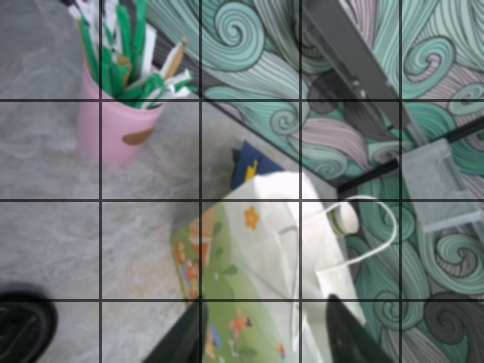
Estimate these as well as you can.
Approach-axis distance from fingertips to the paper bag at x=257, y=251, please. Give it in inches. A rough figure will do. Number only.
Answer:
5
